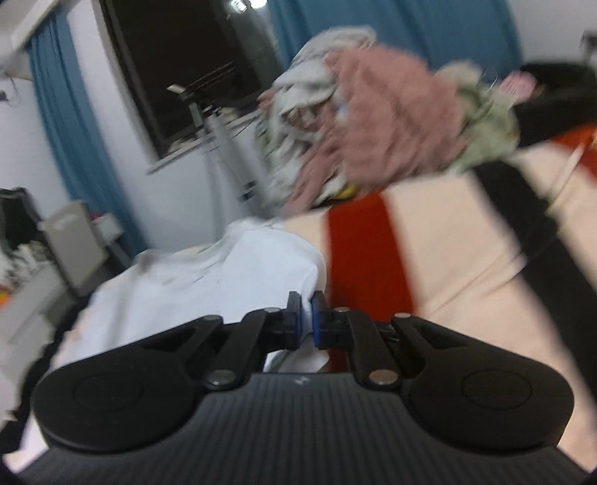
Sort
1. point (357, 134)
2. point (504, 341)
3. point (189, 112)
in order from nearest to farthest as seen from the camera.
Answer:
1. point (504, 341)
2. point (357, 134)
3. point (189, 112)

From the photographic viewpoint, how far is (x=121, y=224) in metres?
1.53

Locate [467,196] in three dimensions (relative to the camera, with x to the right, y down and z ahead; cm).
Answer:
(20.5, -4.3, 30.0)

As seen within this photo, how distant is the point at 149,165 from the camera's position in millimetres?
1491

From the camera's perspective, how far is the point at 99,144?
54.04 inches

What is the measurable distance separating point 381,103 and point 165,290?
75.0 centimetres

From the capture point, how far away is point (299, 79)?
0.87 m

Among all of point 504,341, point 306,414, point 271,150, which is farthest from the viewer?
point 271,150

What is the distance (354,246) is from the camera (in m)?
0.32

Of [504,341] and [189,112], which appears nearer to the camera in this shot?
[504,341]

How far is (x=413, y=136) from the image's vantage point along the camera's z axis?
2.578 ft

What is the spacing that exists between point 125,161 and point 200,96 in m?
0.81

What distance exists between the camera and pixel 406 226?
1.019ft

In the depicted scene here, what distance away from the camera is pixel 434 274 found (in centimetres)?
24.2

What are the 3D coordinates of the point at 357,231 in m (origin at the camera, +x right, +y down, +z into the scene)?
(0.066, 0.001, 0.336)

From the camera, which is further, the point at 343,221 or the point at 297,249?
the point at 343,221

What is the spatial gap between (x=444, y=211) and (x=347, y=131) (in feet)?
1.88

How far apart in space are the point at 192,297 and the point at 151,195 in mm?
1506

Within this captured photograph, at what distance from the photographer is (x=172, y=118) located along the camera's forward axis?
1467 mm

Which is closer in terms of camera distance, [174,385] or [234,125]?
[174,385]

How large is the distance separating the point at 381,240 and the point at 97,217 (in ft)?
5.99

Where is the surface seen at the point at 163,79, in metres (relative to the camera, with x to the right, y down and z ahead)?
(-0.861, -0.932, 1.355)

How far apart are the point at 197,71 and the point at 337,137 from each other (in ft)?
3.55
